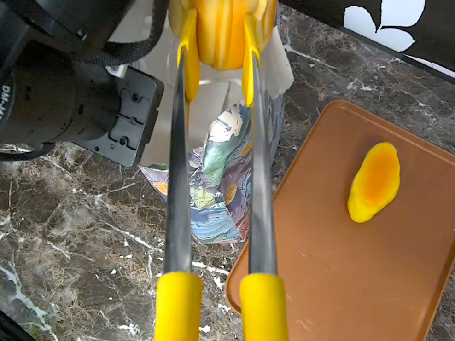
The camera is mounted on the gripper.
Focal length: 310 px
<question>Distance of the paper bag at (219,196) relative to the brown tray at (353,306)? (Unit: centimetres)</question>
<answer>27 cm.</answer>
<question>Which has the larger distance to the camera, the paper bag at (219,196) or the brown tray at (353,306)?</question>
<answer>The brown tray.</answer>
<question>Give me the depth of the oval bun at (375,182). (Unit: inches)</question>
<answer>18 in.</answer>
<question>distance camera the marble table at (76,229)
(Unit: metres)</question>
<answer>0.49 m.</answer>
